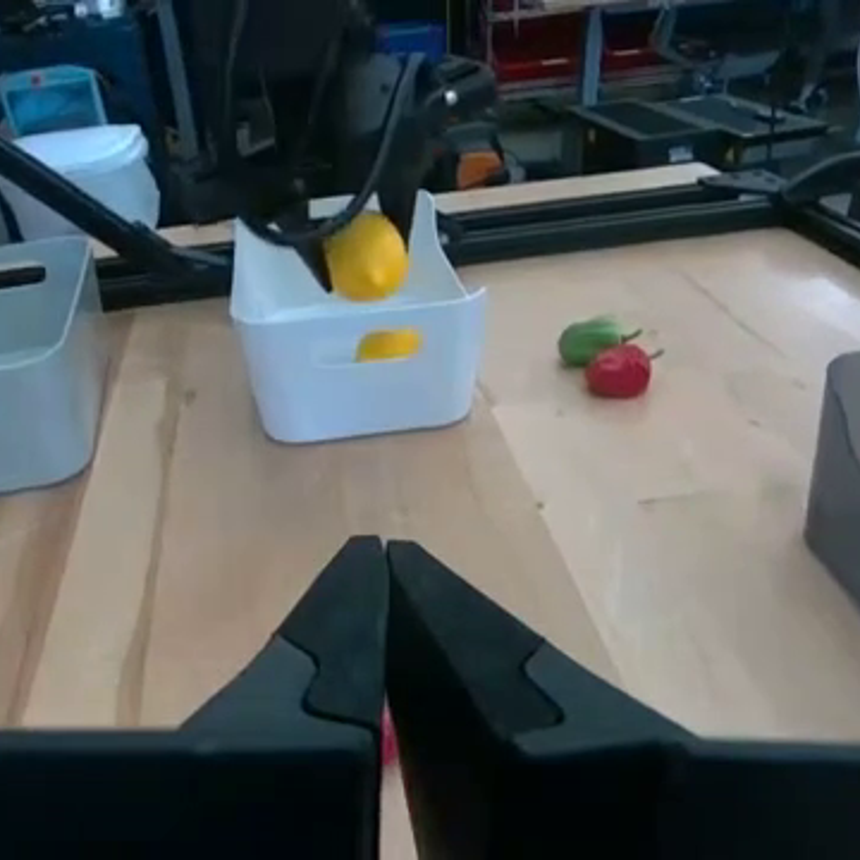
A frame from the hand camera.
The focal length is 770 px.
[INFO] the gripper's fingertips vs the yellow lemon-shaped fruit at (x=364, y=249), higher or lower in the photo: lower
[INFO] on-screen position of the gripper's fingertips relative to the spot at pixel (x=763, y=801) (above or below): above
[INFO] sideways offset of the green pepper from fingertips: 155 millimetres to the right
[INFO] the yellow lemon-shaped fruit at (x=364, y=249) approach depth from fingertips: 350 millimetres
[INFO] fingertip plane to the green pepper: 365 millimetres
